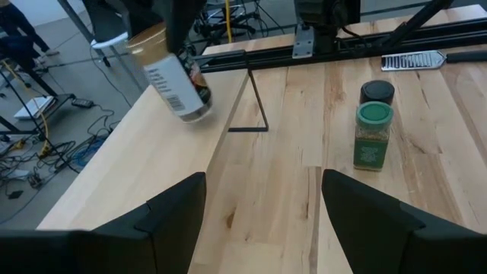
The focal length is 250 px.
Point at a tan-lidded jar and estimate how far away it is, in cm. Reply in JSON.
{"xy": [173, 74], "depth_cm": 27.0}
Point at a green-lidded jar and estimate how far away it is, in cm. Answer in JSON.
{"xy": [374, 111], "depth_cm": 32.5}
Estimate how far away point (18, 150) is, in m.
2.36
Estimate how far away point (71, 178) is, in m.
1.84
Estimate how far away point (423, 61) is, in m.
0.52
